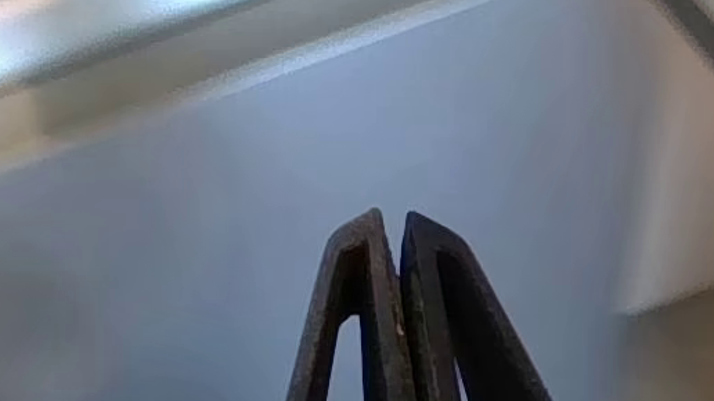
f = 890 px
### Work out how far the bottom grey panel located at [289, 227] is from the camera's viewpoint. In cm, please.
66.6

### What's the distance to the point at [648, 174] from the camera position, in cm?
76.3

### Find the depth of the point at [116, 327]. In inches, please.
27.5

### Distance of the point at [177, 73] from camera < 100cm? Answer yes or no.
Yes.

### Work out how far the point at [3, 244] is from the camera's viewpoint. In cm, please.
58.4

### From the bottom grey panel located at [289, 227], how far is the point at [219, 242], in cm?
5.3

